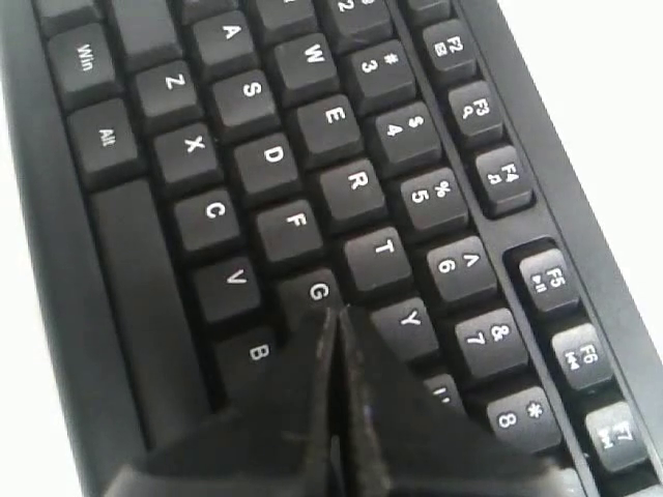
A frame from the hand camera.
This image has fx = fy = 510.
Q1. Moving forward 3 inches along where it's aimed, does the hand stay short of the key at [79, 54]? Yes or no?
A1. no

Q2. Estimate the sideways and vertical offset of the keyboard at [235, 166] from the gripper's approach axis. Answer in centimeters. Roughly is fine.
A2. 3 centimeters to the left; 4 centimeters up

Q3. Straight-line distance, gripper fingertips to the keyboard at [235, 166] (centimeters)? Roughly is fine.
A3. 6 centimeters

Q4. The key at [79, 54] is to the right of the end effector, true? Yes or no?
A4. no

